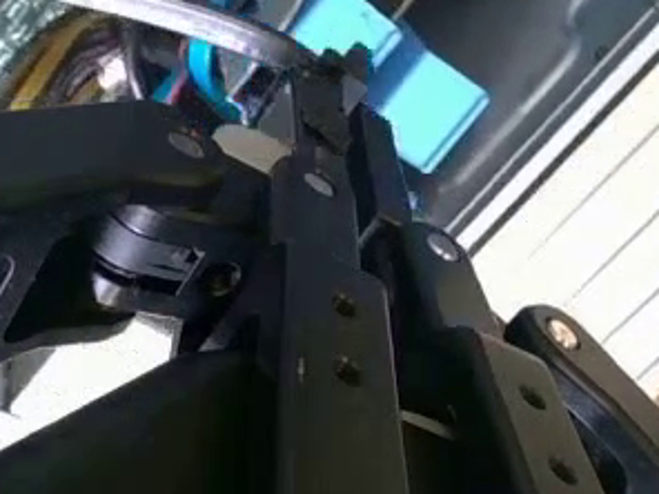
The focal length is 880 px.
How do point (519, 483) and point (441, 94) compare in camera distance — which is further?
point (441, 94)

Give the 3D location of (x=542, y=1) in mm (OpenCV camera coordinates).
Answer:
(61, -71, 251)

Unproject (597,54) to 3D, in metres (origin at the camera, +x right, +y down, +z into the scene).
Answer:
(0.068, -0.049, 0.221)

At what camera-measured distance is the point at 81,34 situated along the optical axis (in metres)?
0.264

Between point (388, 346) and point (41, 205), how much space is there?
0.126 feet

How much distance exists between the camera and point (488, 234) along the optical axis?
22.6cm

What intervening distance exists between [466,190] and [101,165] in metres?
0.148

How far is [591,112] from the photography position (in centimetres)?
21.2

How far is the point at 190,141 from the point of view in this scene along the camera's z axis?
11.1 cm

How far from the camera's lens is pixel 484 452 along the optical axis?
0.284 ft

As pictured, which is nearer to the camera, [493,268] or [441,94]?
[441,94]

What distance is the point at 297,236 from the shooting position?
104 millimetres

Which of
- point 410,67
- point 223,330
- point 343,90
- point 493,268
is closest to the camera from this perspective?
point 223,330

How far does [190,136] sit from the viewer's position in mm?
112

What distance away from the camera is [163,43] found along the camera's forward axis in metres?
0.256

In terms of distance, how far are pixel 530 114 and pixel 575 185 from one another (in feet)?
0.694

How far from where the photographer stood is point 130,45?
0.826ft

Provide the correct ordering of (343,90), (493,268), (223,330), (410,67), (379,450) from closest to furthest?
(379,450) < (223,330) < (343,90) < (410,67) < (493,268)

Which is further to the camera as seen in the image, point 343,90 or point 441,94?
point 441,94

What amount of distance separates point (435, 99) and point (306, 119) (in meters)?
0.086

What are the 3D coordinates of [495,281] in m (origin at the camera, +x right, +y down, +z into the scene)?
(0.083, 0.017, 0.452)
